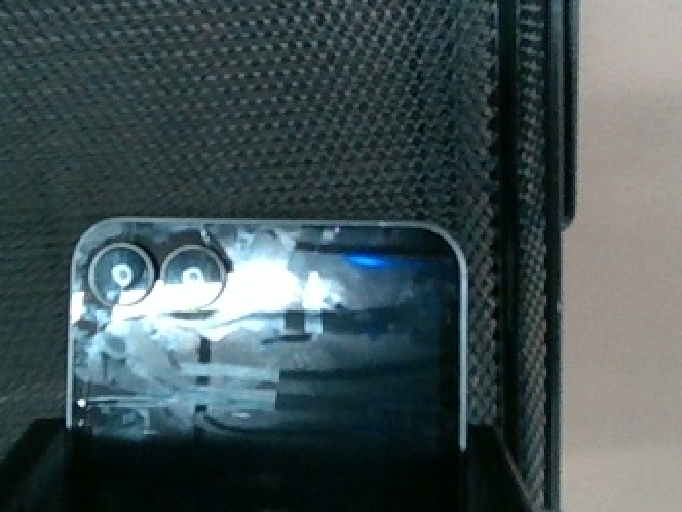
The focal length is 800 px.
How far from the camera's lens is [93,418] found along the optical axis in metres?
0.15

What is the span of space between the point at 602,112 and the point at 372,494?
215 mm

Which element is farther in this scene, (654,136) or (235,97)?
(654,136)

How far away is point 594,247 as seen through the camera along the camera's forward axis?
0.34 metres

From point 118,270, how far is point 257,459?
44 mm

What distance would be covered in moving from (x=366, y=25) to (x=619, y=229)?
13.6cm

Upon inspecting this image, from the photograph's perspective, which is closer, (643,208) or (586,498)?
(643,208)

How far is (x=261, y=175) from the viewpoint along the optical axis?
0.31 m

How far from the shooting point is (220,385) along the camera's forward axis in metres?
0.15

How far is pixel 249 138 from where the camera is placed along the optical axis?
303 millimetres

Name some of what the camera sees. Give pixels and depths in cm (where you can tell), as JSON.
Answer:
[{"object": "black mesh basket", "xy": [72, 19]}, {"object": "small dark grey flip phone", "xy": [270, 327], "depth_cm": 14.9}]

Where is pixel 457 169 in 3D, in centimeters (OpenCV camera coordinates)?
(4.5, -3.4, 31.0)

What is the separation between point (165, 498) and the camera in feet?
0.50

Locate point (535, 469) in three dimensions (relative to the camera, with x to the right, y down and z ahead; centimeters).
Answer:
(4.6, 5.0, 19.5)

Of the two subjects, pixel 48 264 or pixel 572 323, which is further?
pixel 572 323

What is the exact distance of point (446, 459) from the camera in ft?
0.49

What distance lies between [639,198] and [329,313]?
222mm

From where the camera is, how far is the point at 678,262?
34.0 cm
